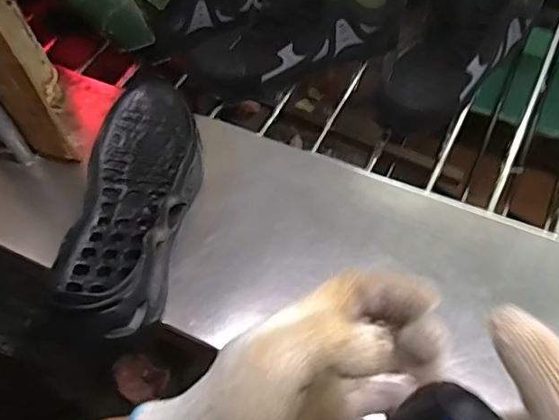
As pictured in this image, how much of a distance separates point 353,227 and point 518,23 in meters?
0.327

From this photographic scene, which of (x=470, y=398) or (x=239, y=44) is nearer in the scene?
(x=470, y=398)

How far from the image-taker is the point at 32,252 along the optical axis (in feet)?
1.942

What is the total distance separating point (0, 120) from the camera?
59.2cm

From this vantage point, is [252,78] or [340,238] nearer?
[340,238]

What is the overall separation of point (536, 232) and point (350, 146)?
428 mm

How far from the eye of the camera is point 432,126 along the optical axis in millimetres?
653

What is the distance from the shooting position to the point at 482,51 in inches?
24.79

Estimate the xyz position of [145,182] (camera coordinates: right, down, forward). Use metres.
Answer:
(-0.140, -0.029, 0.593)

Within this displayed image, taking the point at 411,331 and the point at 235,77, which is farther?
the point at 235,77

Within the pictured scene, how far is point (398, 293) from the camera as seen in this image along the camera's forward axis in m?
0.311

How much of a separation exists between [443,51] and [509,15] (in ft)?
0.284

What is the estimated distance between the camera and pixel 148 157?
0.613m

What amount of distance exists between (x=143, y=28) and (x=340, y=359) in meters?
0.560

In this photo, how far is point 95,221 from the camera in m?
0.553

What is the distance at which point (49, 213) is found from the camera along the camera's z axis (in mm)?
630

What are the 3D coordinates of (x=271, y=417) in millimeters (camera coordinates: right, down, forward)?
(-4, 96, 260)

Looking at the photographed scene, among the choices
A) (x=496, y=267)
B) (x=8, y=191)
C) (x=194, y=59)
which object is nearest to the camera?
(x=496, y=267)

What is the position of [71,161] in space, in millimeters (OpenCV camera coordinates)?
(-235, -55, 640)

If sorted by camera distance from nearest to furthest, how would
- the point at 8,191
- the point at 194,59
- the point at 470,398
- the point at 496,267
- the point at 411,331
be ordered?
the point at 470,398 < the point at 411,331 < the point at 496,267 < the point at 8,191 < the point at 194,59

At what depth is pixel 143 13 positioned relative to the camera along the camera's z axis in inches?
26.85

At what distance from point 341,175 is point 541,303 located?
223 millimetres

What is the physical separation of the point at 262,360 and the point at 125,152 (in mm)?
410
